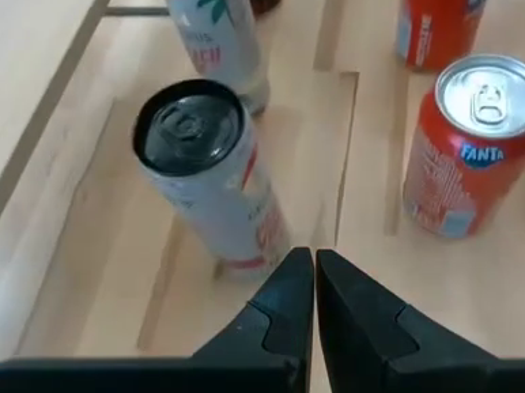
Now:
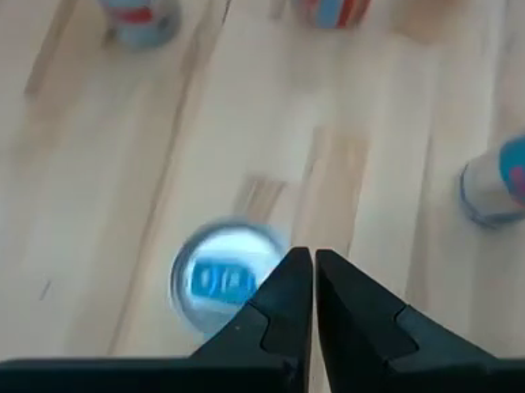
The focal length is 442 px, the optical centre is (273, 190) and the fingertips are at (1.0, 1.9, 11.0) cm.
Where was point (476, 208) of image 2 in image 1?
out of view
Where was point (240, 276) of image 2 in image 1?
out of view
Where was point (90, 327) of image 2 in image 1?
out of view
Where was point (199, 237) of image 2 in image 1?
out of view
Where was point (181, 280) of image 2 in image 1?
out of view
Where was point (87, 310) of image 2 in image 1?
out of view
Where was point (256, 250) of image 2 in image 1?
out of view
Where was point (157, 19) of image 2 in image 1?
[269, 260]
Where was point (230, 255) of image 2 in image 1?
out of view
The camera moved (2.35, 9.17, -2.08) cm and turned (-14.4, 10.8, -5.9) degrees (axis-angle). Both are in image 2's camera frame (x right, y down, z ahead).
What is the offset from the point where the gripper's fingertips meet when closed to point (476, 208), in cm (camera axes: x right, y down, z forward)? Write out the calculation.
In image 1: out of view, so can't triangulate
Depth by eye: about 30.3 cm
Right of the camera = (x - centre x) * depth / focal length = (476 - 273) * 30.3 / 442 = 13.9 cm
Down from the camera = (y - centre y) * depth / focal length = (208 - 190) * 30.3 / 442 = 1.2 cm
Offset = (right, down, depth) - fingertips = (13.9, 1.2, 30.3) - (1.0, 1.9, 11.0) = (12.9, -0.7, 19.3) cm
Between the fingers? no
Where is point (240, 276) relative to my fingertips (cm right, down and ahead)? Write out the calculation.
In image 1: out of view, so can't triangulate
Depth by eye: about 17.7 cm
Right of the camera = (x - centre x) * depth / focal length = (240 - 273) * 17.7 / 442 = -1.3 cm
Down from the camera = (y - centre y) * depth / focal length = (276 - 190) * 17.7 / 442 = 3.4 cm
Offset = (right, down, depth) - fingertips = (-1.3, 3.4, 17.7) - (1.0, 1.9, 11.0) = (-2.3, 1.5, 6.7) cm
Between the fingers? no
